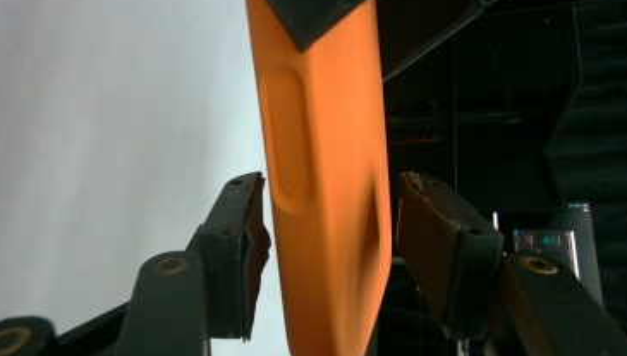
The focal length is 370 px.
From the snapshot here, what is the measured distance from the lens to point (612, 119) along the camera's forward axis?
1980 mm

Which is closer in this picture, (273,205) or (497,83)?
(273,205)

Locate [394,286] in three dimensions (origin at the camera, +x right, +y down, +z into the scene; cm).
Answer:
(39.7, 53.3, 184.6)

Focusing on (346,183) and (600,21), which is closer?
(346,183)

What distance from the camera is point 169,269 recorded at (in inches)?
2.55

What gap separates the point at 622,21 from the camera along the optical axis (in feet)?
6.830

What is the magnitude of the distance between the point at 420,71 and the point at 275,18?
1.634 m

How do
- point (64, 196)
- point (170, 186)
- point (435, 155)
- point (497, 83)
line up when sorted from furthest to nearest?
point (435, 155) > point (497, 83) > point (170, 186) > point (64, 196)

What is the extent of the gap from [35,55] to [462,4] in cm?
15.1

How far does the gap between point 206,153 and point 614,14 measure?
2700mm

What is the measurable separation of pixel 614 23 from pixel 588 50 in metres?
0.201

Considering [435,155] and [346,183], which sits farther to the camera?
[435,155]

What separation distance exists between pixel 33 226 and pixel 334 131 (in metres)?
0.126

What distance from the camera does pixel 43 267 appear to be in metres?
0.134

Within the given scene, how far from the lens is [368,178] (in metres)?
0.094

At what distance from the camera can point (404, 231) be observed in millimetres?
94

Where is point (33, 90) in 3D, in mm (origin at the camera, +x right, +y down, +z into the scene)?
(-103, -32, 133)

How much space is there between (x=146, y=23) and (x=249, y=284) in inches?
6.45

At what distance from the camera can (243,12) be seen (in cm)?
26.8

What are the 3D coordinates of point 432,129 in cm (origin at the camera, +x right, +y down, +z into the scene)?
(65.6, -26.7, 208.8)

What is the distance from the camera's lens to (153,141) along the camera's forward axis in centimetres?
18.5

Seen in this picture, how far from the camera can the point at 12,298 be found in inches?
4.88

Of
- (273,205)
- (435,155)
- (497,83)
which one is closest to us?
(273,205)
